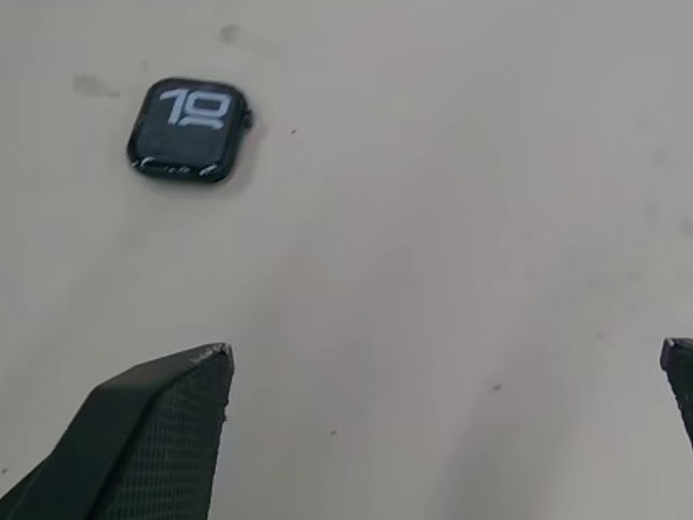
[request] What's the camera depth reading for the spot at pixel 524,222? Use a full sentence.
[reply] The spot at pixel 524,222 is at a depth of 206 millimeters.
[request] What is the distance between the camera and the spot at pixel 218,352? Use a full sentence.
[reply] The scene depth at the spot at pixel 218,352 is 98 millimeters.
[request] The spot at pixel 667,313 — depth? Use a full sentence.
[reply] The camera's distance to the spot at pixel 667,313 comes out to 192 millimeters.
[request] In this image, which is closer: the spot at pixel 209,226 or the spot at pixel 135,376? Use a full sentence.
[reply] Of the spot at pixel 135,376 and the spot at pixel 209,226, the one nearer the lens is the spot at pixel 135,376.
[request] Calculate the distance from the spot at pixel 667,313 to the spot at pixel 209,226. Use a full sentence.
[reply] In the real scene, the spot at pixel 667,313 and the spot at pixel 209,226 are separated by 145 millimeters, point to point.
